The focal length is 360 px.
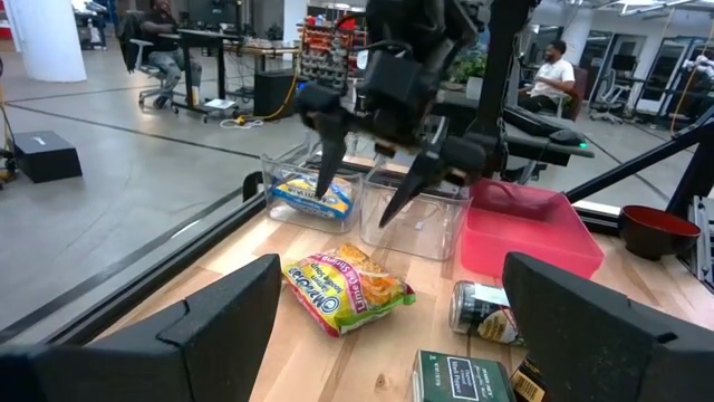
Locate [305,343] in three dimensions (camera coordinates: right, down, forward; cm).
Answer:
(-5.7, 14.4, 37.5)

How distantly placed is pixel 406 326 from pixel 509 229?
0.350 m

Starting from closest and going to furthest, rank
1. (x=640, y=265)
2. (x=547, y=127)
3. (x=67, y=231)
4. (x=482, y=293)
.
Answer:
(x=482, y=293) → (x=640, y=265) → (x=547, y=127) → (x=67, y=231)

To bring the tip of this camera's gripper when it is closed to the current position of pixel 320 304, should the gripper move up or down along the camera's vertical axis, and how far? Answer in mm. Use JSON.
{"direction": "down", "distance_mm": 88}

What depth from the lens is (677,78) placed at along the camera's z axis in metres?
4.555

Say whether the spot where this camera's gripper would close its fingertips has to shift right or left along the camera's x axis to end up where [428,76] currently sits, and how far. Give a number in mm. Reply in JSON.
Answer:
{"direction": "right", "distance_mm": 45}

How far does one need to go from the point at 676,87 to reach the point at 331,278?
6071mm

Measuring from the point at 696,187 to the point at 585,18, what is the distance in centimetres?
504.6

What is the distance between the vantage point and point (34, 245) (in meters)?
1.889

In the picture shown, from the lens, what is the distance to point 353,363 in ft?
1.178

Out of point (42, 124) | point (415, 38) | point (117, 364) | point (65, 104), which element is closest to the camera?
point (117, 364)

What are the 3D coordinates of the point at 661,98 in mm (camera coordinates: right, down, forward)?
(3941, -1384, 4680)

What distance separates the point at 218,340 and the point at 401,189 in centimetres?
27.6

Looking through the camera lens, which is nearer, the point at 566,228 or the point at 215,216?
the point at 566,228

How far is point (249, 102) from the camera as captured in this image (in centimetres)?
481.8

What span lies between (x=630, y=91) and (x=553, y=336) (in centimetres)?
606.3

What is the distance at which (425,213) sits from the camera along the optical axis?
52.2 centimetres

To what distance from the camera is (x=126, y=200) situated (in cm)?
242.7

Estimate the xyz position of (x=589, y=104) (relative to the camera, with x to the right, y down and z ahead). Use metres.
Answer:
(3.187, -1.391, 4.975)

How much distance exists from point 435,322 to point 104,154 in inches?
139.08

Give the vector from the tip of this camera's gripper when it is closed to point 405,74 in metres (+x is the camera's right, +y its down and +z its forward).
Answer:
(0.026, -0.124, 0.182)

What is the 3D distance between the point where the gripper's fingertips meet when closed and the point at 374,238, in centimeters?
45.3

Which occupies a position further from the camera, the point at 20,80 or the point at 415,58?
the point at 20,80

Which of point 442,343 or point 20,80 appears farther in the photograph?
point 20,80

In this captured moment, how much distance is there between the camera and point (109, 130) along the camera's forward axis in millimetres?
3633

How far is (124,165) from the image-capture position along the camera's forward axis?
9.594 ft

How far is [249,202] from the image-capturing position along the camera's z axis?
2.023ft
